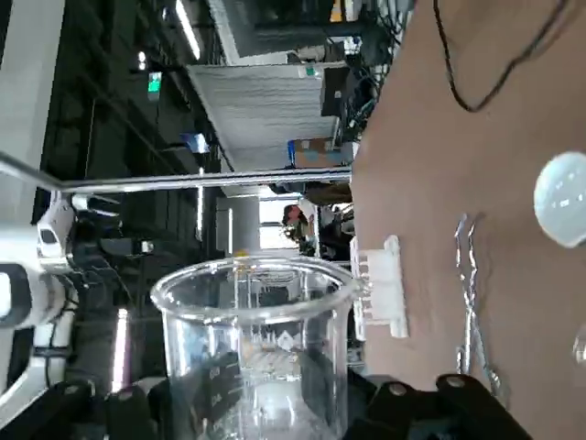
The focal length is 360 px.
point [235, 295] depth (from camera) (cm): 14
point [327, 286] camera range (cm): 13
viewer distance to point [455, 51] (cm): 48
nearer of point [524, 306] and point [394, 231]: point [524, 306]
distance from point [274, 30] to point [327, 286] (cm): 106
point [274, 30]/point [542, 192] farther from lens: point [274, 30]
